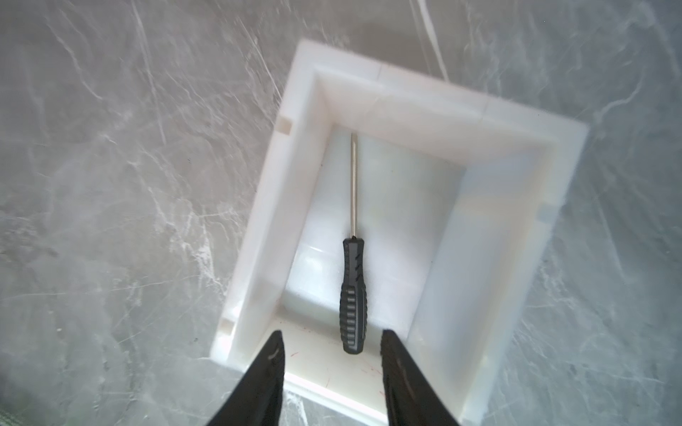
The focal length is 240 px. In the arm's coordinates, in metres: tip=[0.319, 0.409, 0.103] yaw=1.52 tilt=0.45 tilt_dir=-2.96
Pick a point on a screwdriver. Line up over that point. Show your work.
Screwdriver: pixel (353, 291)
Spot straight below the gripper: (348, 284)
Gap right in the picture ≈ 0.003 m
Gap up in the picture ≈ -0.004 m
Picture right, in the arm's axes = (cos(yaw), sin(yaw)) = (cos(1.52), sin(1.52)) = (0.051, 0.999)
Picture up, in the arm's axes = (-sin(yaw), cos(yaw)) = (-0.999, 0.051)
Move = gap right · picture right + gap up · picture up = 0.003 · (0.051, 0.999) + (-0.004) · (-0.999, 0.051) = (0.004, 0.003) m
New position = tip + move = (0.319, 0.409) + (0.004, 0.003) = (0.323, 0.412) m
Length of the move = √(0.004² + 0.003²) = 0.005 m
Lined up already (within 0.02 m)? 0.005 < 0.02, so yes
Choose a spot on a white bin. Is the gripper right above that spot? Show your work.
White bin: pixel (427, 151)
Spot straight below the gripper: (348, 284)
Gap right in the picture ≈ 0.055 m
Gap up in the picture ≈ 0.090 m
Picture right, in the arm's axes = (cos(yaw), sin(yaw)) = (cos(1.52), sin(1.52)) = (0.051, 0.999)
Picture up, in the arm's axes = (-sin(yaw), cos(yaw)) = (-0.999, 0.051)
Move = gap right · picture right + gap up · picture up = 0.055 · (0.051, 0.999) + 0.090 · (-0.999, 0.051) = (-0.087, 0.060) m
New position = tip + move = (0.319, 0.409) + (-0.087, 0.060) = (0.232, 0.469) m
Length of the move = √((-0.087)² + 0.060²) = 0.106 m
Lined up (within 0.02 m)? 0.106 ≥ 0.02, so no
